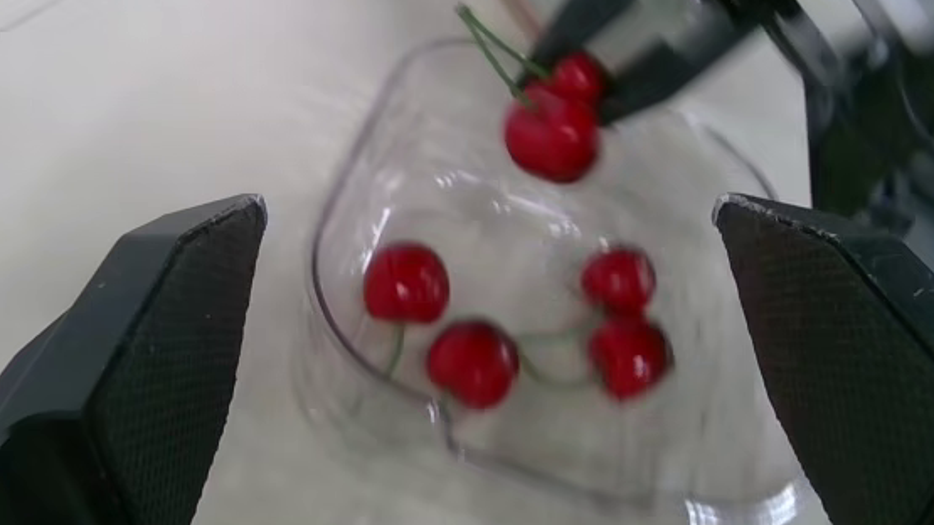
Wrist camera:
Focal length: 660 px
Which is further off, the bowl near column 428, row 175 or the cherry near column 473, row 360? That would be the bowl.
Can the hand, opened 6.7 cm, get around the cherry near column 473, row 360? yes
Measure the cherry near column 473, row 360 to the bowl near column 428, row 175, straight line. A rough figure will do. Around 4 in, point to point.
